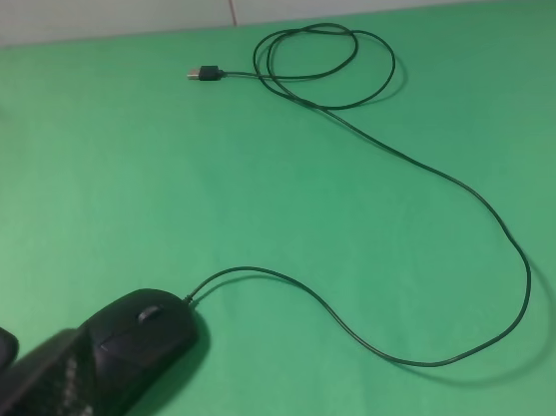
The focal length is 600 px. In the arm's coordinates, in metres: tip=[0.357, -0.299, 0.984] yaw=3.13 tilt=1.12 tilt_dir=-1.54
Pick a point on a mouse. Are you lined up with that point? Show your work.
Mouse: at (142, 332)
Going straight down, the gripper lands: below the image
Gap right in the image ≈ -0.129 m
Gap up in the image ≈ 0.135 m
Image right, in the arm's axes = (cos(yaw), sin(yaw)) = (cos(3.13), sin(3.13)) = (-1.000, 0.012)
Image up, in the arm's axes = (-sin(yaw), cos(yaw)) = (-0.012, -1.000)
Move = gap right * image right + gap up * image up = -0.129 * (-1.000, 0.012) + 0.135 * (-0.012, -1.000) = (0.127, -0.137) m
New position = tip + move = (0.357, -0.299) + (0.127, -0.137) = (0.484, -0.436) m
Distance to move = sqrt(0.127^2 + (-0.137)^2) = 0.187 m
Lined up (within 0.02 m)? 0.187 >= 0.02, so no
